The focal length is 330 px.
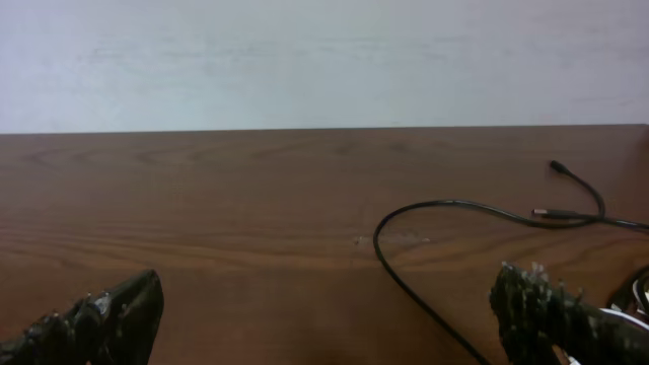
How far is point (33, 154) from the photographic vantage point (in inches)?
21.79

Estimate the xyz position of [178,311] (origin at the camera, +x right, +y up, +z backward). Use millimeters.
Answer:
(-124, -113, -284)

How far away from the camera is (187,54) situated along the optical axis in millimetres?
542

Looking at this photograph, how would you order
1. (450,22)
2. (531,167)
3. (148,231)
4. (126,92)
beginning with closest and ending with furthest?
(148,231) < (531,167) < (450,22) < (126,92)

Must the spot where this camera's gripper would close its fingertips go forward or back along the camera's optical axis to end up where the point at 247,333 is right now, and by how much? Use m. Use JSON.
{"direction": "forward", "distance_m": 0.170}

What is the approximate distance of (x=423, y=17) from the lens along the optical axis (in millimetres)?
520

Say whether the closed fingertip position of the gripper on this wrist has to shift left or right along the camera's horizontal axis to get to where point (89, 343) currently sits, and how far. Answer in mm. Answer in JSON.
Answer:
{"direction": "left", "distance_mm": 46}

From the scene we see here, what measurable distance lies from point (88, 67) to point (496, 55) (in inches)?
27.35

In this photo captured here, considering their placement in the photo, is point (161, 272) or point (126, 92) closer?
point (161, 272)

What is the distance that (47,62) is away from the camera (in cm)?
56.1

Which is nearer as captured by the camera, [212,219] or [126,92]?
[212,219]

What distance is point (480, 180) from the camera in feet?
1.473

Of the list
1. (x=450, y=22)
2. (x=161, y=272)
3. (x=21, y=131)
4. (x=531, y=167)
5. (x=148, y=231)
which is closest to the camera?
(x=161, y=272)

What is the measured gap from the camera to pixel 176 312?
28.3cm

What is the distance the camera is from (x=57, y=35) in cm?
53.8

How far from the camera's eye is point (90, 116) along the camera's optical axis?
60.7 cm

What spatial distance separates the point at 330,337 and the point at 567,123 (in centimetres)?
60.8

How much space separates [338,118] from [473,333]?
42.0cm

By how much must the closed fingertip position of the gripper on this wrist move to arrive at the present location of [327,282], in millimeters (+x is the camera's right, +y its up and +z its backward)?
(5, -60, -213)

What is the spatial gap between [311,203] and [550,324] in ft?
1.146

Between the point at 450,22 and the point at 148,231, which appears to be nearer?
the point at 148,231

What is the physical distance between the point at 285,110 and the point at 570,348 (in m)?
0.557

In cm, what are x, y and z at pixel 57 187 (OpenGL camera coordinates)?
(-37.5, -0.8, -46.2)

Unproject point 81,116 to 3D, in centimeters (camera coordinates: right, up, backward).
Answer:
(-44.8, 12.2, -60.8)

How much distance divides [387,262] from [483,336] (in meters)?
0.102

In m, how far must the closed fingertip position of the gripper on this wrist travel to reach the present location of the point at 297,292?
0.215

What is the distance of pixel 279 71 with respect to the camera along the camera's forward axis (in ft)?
1.813
